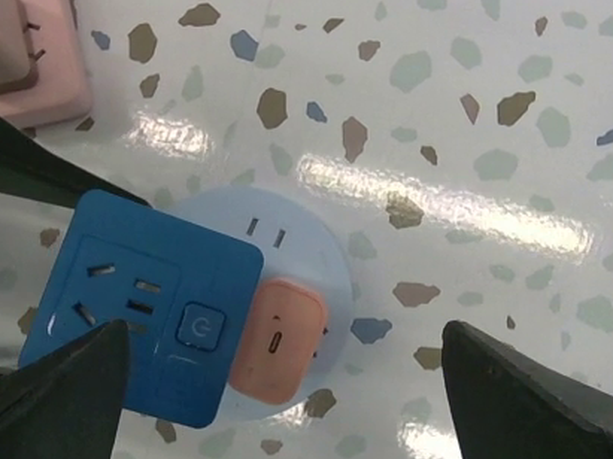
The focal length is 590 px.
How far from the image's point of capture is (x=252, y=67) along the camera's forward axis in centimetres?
28.1

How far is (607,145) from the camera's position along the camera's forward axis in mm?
270

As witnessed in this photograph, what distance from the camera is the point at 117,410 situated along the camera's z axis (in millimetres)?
137

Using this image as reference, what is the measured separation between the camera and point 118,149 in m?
0.283

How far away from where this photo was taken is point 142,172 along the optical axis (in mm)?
282

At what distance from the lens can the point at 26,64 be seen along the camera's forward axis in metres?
0.240

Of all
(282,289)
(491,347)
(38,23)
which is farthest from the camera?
(38,23)

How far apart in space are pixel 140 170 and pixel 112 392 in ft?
0.543

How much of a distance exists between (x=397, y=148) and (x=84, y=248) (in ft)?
0.512

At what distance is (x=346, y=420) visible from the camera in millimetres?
270

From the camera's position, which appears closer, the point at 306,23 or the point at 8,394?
the point at 8,394

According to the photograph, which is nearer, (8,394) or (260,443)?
(8,394)

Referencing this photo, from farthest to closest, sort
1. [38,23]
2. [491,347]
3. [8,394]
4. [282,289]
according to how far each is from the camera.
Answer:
[38,23], [282,289], [491,347], [8,394]

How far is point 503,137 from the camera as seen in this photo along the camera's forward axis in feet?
0.895

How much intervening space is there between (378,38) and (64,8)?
142 millimetres

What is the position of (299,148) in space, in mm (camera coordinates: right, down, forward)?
(-4, -38, 278)

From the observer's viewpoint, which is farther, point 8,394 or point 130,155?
point 130,155

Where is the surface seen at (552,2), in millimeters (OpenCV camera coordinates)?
(112, -103, 275)

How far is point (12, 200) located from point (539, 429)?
0.268m

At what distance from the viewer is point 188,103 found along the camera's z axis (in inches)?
11.10

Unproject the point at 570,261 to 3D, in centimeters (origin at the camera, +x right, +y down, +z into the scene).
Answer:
(12.0, 1.5, 26.8)

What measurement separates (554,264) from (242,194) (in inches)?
5.69

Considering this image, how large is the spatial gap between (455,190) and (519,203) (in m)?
0.030
